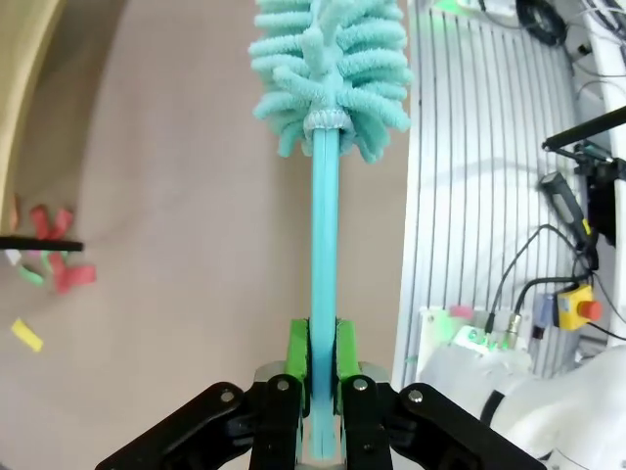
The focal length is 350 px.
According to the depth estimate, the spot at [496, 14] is 594 mm from the camera.
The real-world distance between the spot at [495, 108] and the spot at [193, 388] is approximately 693 mm.
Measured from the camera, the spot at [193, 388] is 373 mm away.
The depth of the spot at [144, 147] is 374 mm.
